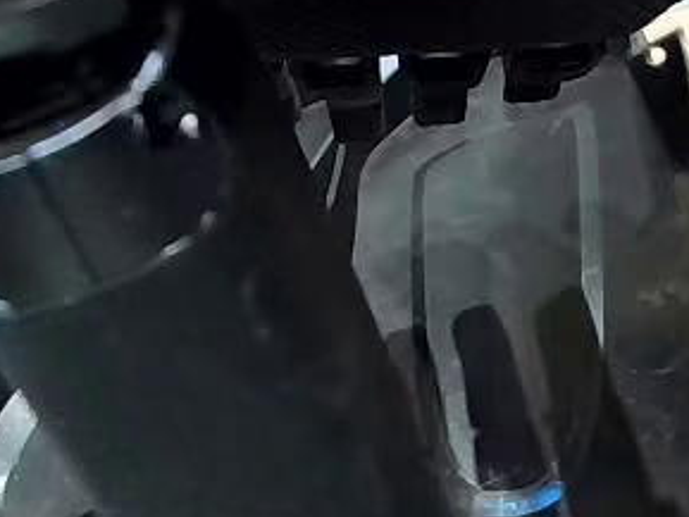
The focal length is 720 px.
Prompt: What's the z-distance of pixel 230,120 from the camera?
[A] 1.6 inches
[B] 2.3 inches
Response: B

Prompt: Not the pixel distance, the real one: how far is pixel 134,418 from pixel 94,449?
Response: 0.2 inches

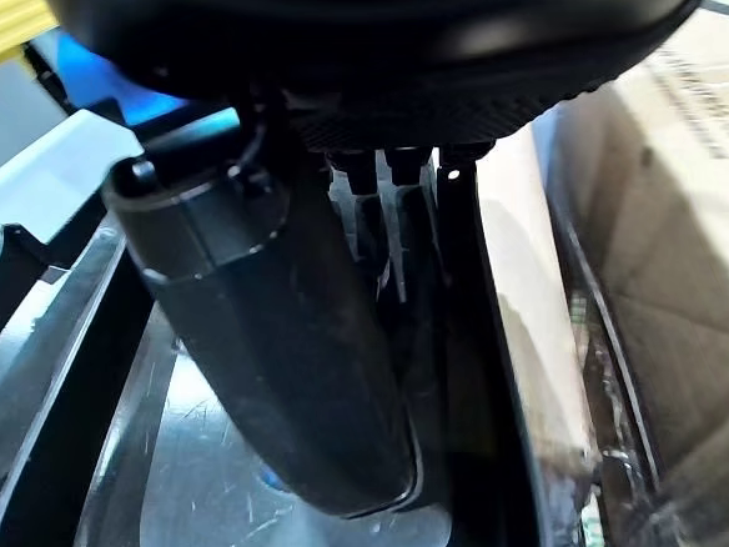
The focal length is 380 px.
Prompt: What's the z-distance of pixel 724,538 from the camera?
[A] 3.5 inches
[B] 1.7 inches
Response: A

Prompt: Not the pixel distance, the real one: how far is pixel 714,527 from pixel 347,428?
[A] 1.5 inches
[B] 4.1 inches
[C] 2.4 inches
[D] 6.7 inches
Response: B

